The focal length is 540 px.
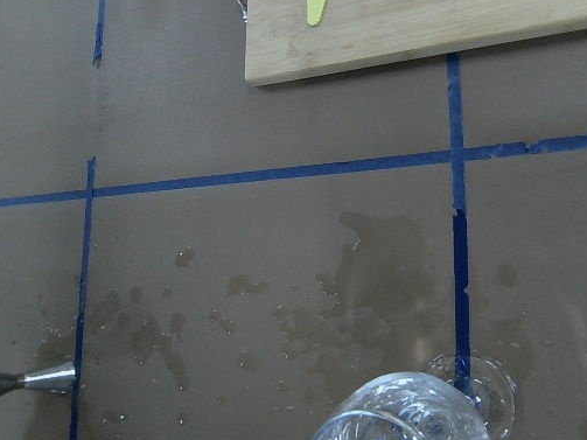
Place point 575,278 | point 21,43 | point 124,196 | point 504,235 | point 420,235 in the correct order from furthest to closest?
1. point 21,43
2. point 124,196
3. point 420,235
4. point 504,235
5. point 575,278

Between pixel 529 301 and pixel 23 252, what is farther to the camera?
pixel 23 252

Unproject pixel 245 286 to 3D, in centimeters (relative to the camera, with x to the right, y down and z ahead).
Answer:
(-4.3, 6.0, 48.9)

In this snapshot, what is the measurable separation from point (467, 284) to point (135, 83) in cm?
40.6

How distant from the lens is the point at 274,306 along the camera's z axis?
472 millimetres

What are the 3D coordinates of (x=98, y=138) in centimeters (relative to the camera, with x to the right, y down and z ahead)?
(-21.6, -9.1, 60.7)

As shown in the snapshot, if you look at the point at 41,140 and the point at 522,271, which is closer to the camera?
the point at 522,271

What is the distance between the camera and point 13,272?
64.9 centimetres

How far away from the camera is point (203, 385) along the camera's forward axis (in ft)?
1.635

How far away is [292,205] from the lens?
0.476 meters

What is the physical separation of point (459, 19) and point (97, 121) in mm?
403

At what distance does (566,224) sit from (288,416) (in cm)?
26.6

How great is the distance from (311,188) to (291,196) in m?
0.021

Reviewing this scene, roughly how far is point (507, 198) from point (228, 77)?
28.8 cm

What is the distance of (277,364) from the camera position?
0.464m

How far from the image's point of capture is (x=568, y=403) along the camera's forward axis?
0.354 metres

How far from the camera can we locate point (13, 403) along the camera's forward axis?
0.620 meters

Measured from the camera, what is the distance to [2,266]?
0.660 m

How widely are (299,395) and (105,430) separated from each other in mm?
226

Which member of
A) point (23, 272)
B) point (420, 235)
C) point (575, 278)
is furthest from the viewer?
point (23, 272)

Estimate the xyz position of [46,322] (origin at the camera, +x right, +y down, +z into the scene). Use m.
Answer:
(-0.274, 0.114, 0.610)

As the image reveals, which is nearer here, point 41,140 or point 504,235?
point 504,235

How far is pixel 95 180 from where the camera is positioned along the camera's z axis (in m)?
0.601
